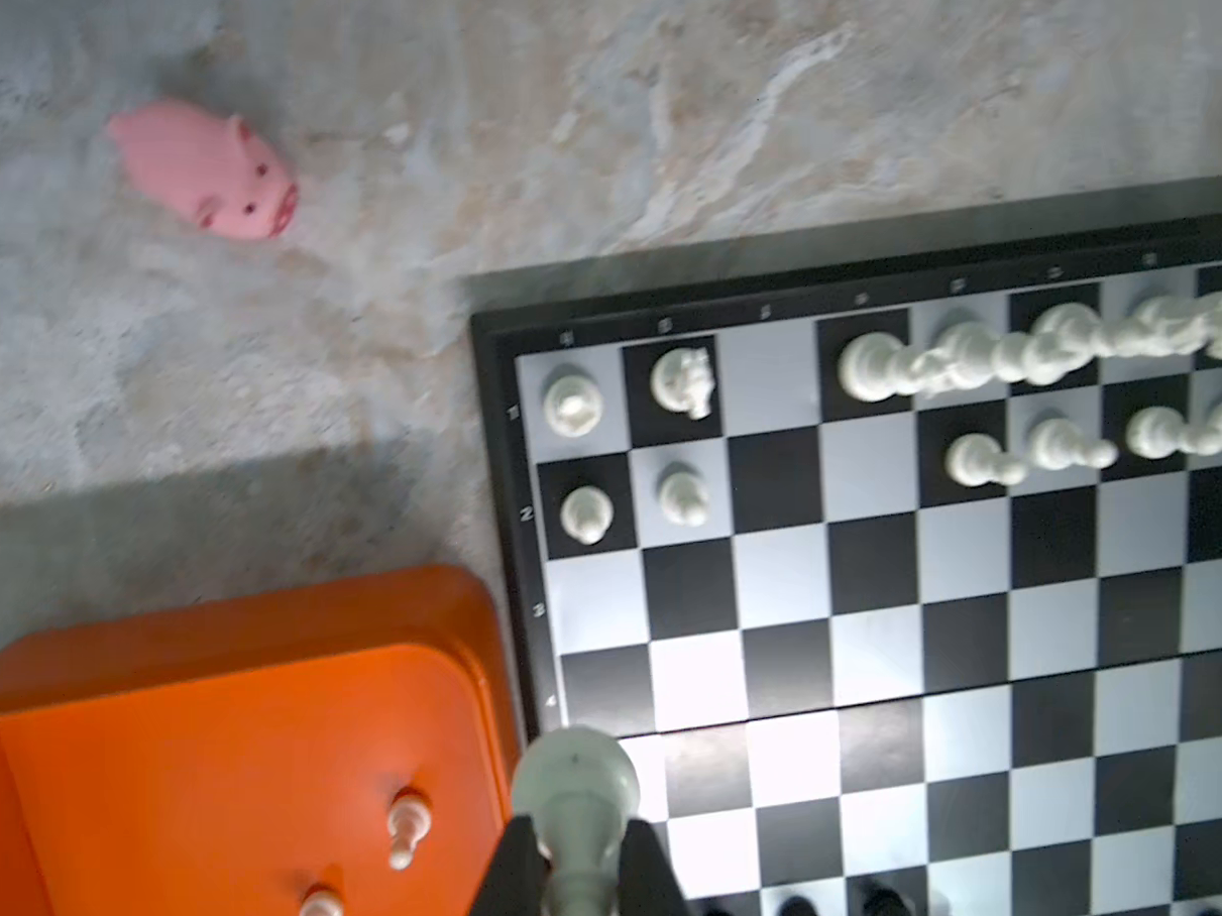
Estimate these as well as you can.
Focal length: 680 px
Input: Would a hand coming straight in from the right edge of the frame pass the pink pig toy's horizontal position before reaching the white pawn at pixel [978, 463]'s?
Output: No.
Input: Would it be false to say the white pawn is to the left of the pink pig toy from the camera's view?
Output: Yes.
